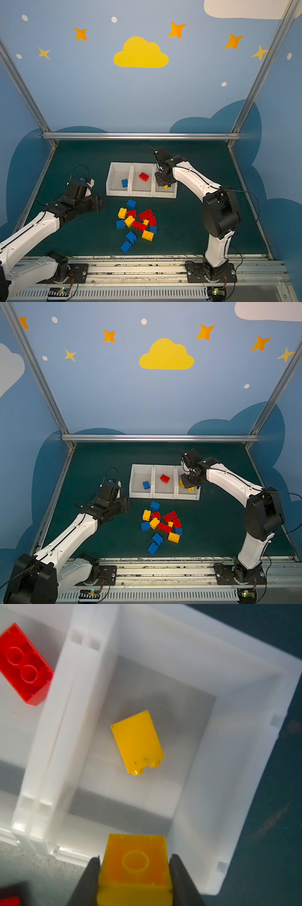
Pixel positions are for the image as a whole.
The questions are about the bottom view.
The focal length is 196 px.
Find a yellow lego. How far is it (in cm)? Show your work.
Location: (138, 742)
Edge pixels: (119, 751), (157, 737)
Size in pixels = √((157 − 119)² + (751 − 737)²) = 40 px
Physical size ≈ 3.2 cm
Distance = focal length × physical size ÷ size in pixels = 196 × 3.2 ÷ 40 = 15.7 cm
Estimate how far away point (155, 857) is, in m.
0.084
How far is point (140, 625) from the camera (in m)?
0.123
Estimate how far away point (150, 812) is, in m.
0.198
